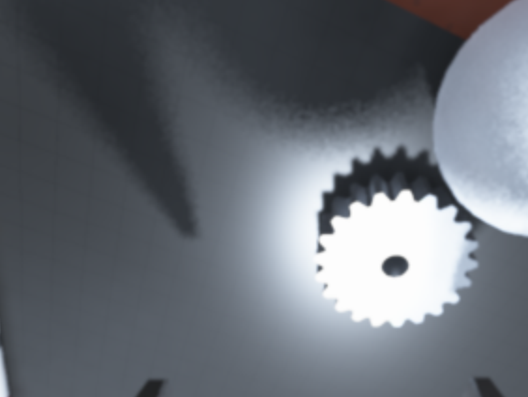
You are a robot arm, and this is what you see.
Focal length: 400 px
<question>Which way to the gear at pixel (390, 233) from the tool tip, left or right? Reply in plain English.</question>
<answer>Right, no doubt.</answer>
<question>distance from fingertips to point (309, 96), in inches? Reply in plain English.</question>
<answer>It's 3.5 in.</answer>
